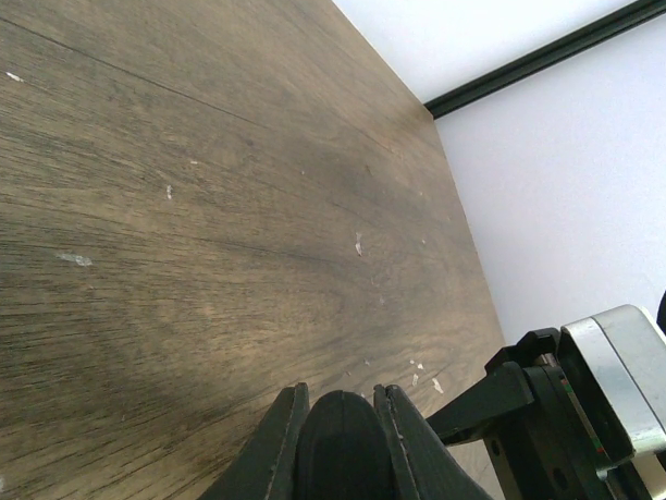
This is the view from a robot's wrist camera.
The estimated depth of the spot at pixel (20, 357) from the camera is 106 millimeters.
Relative to the camera, the spot at pixel (307, 83) sits at a depth of 328 millimeters.
The real-world distance between the spot at pixel (0, 193) and the spot at pixel (369, 279) is approximately 230 millimeters.
Looking through the camera, the spot at pixel (369, 279) is about 309 millimeters away.
Of the spot at pixel (297, 178) and the spot at pixel (0, 193), the shallower in depth is the spot at pixel (0, 193).
The distance separating the spot at pixel (20, 357) and the spot at pixel (114, 418) is roughly 30 millimeters.
